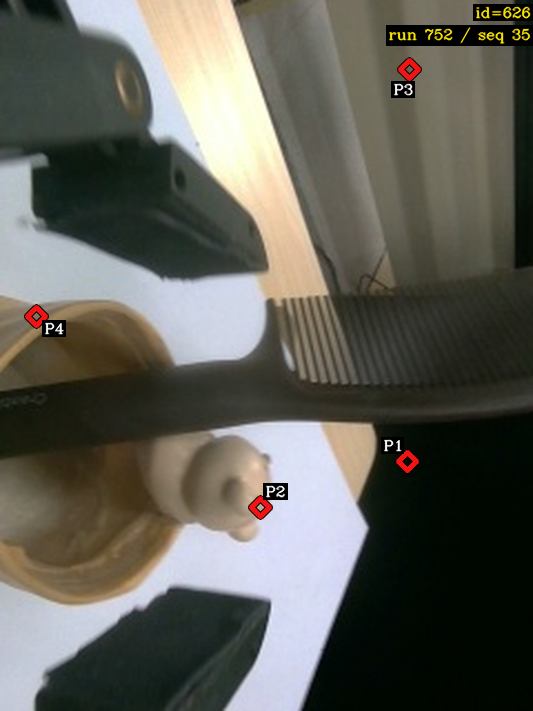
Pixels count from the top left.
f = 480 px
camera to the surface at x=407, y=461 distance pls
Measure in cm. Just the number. 106.2
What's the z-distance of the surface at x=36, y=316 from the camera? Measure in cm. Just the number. 10.1
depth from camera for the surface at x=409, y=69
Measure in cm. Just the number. 117.9
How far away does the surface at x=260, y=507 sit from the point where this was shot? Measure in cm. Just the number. 12.7
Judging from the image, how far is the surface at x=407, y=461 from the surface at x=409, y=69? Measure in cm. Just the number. 91.6
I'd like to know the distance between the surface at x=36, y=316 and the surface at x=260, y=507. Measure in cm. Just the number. 7.2
